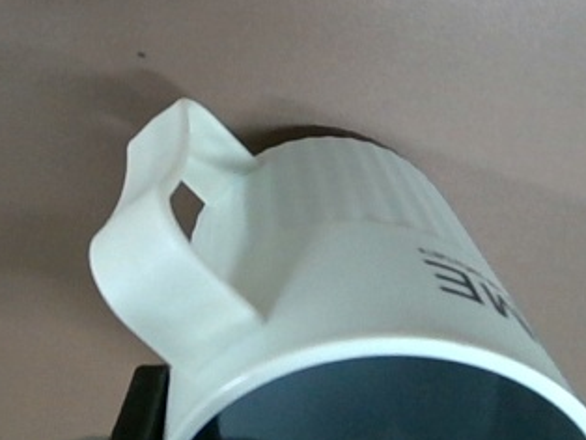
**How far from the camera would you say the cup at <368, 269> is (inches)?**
5.2

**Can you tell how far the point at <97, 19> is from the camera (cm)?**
19.4

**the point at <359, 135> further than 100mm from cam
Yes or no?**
Yes.

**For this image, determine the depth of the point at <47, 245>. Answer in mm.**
225

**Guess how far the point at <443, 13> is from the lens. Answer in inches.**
7.7

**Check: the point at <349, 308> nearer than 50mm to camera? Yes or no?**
No.

